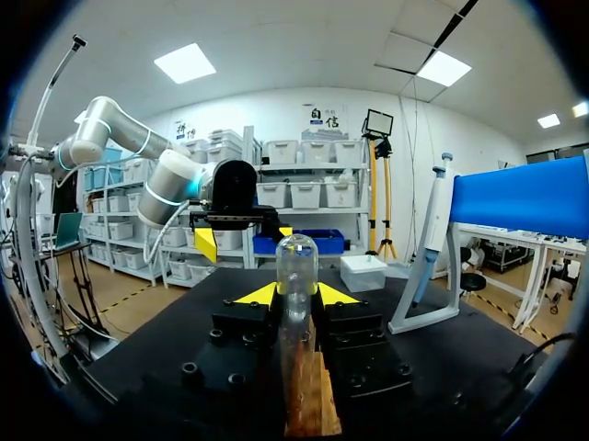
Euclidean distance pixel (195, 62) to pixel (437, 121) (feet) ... 11.3
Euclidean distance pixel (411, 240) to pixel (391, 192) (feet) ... 2.3
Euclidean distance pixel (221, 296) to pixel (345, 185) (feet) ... 4.8
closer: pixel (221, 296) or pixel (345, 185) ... pixel (221, 296)
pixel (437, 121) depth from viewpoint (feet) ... 7.3
